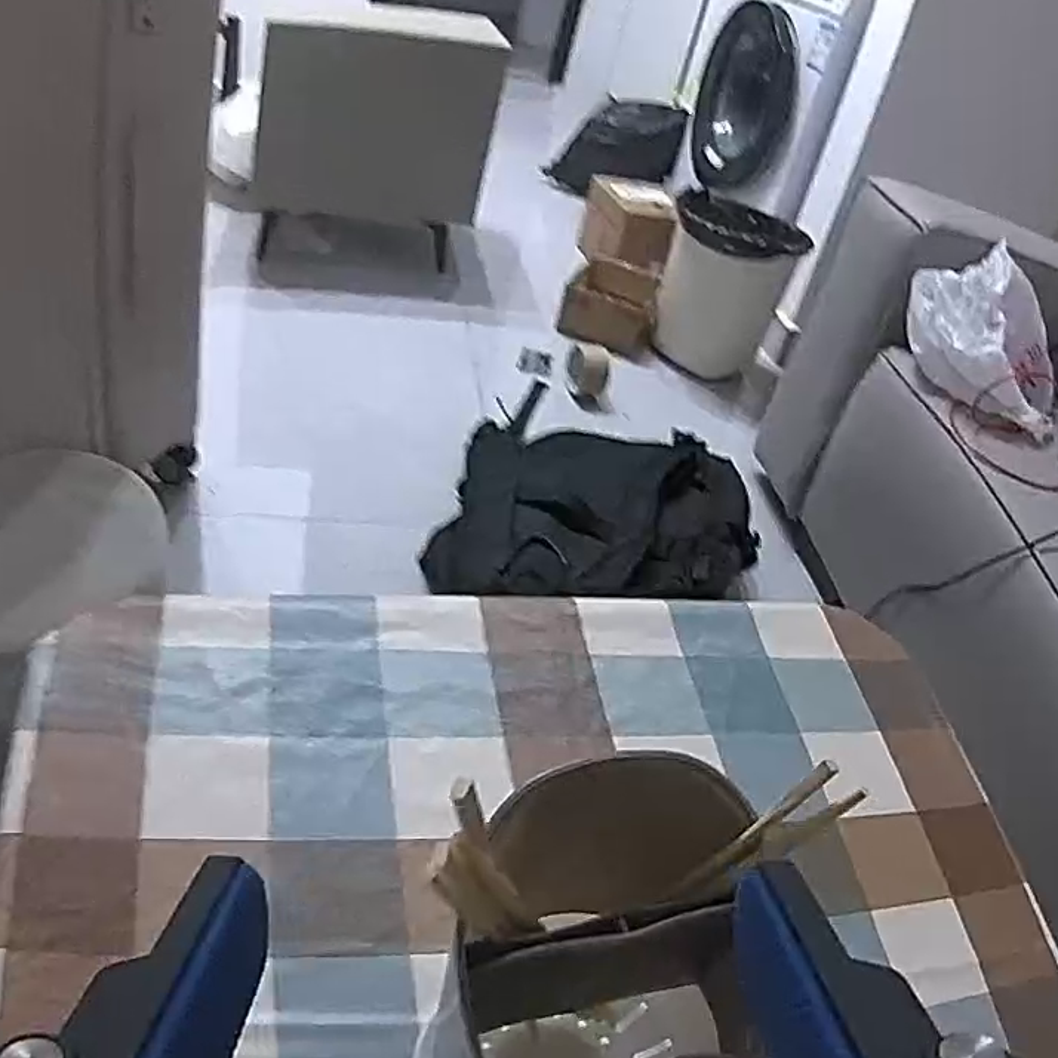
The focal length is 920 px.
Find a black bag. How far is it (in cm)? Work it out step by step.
Position in the image: (559, 510)
Opposite edges: (459, 488), (745, 493)
Apparent size = sqrt((745 - 459)**2 + (493 - 488)**2) = 286 px
Actual size ~ 36.7 cm
Distance = focal length * actual size / apparent size = 920 * 36.7 / 286 = 118.1 cm
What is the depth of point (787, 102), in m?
1.529
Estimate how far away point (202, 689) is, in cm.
48.4
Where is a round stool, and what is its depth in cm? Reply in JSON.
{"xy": [24, 544], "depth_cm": 75.2}
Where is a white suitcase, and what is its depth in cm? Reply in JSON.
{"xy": [17, 62], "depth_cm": 57.5}
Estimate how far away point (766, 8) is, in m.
1.522
